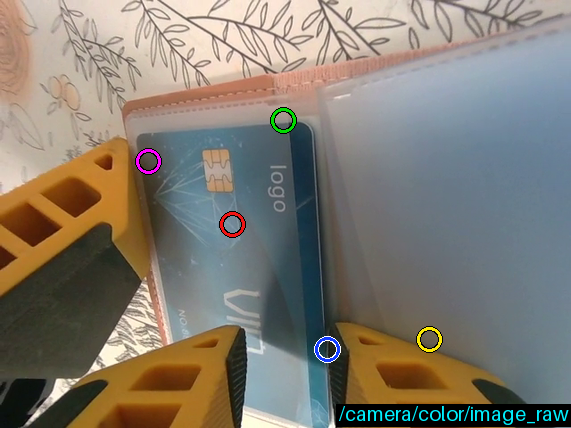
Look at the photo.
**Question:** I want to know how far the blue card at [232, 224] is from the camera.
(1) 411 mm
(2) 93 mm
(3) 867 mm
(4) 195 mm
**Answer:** 2

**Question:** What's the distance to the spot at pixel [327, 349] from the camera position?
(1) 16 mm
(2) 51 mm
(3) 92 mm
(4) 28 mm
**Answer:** 3

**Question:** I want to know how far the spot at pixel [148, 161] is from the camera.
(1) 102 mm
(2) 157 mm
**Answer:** 1

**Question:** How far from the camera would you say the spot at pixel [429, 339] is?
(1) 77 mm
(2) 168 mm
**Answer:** 1

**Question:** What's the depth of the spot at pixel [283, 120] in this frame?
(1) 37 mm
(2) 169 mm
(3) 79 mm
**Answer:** 3

